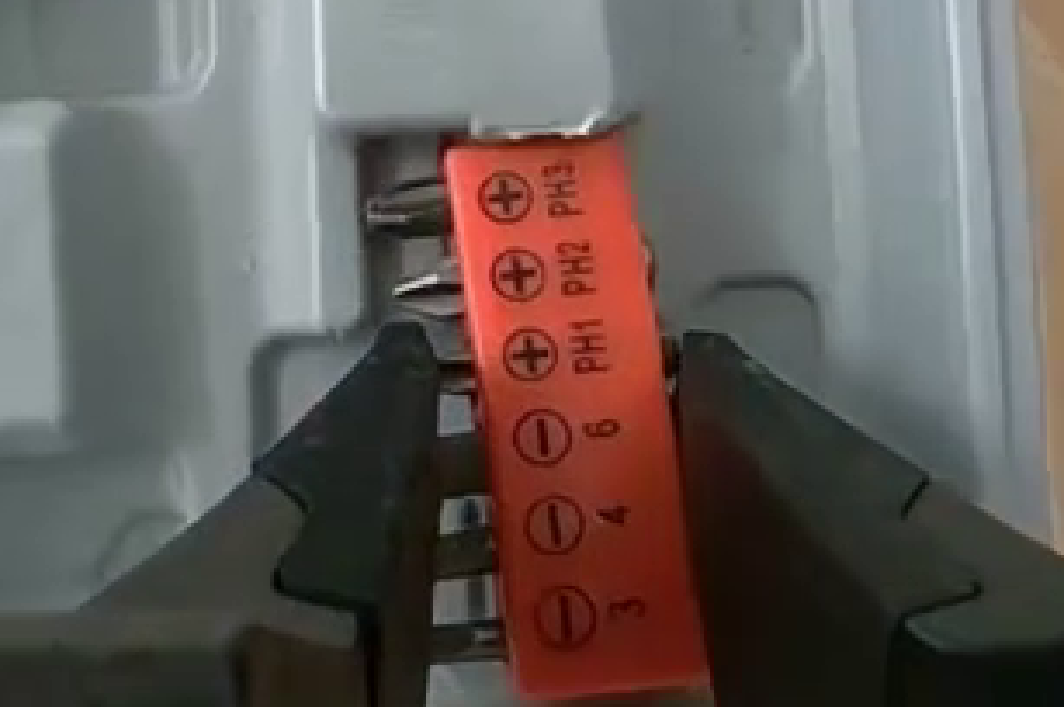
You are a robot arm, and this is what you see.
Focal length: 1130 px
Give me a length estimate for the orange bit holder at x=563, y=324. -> 0.044 m
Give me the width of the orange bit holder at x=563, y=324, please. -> 0.015 m
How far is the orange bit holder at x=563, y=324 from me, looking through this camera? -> 0.091 m
